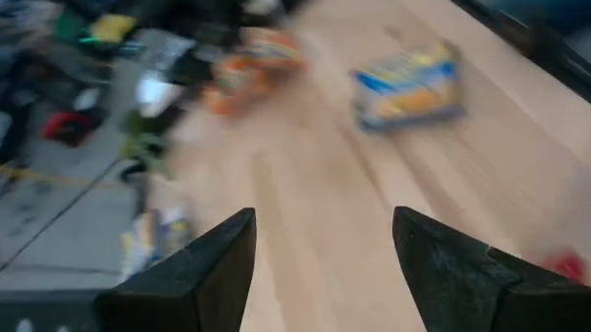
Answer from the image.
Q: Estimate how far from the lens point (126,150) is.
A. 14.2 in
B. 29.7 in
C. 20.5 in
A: B
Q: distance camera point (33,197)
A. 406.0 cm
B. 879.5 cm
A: A
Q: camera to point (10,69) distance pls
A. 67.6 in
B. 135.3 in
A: B
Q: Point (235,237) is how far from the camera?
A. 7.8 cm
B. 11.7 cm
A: A
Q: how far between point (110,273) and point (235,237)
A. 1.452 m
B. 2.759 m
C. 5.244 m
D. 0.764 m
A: B
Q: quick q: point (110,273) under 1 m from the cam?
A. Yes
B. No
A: B
